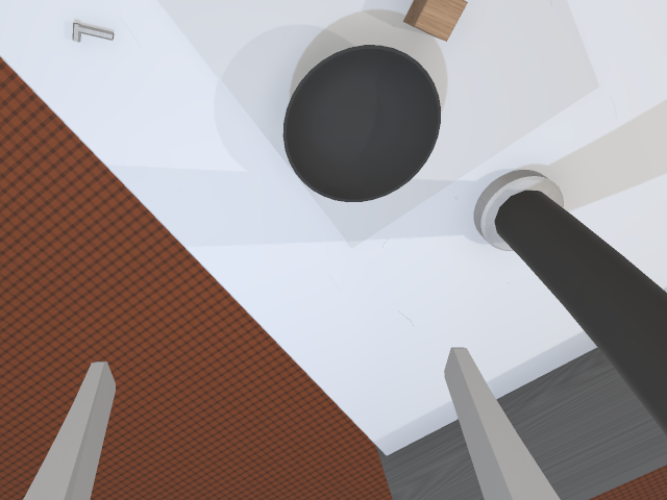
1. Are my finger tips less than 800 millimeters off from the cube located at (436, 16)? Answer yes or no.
Yes.
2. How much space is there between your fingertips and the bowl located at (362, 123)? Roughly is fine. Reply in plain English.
Measured at the fingertips, my distance to the bowl located at (362, 123) is 402 millimeters.
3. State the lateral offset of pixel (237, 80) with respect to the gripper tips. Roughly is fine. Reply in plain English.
Laterally, pixel (237, 80) lies away from the gripper tips by 25 millimeters to the left.
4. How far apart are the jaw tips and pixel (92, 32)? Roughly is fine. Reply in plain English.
The distance from the fingertips to pixel (92, 32) is 404 millimeters.
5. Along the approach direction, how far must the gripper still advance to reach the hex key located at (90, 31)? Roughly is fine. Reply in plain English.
The hex key located at (90, 31) lies ahead of the gripper tips, along the gripper axis, by 375 millimeters.
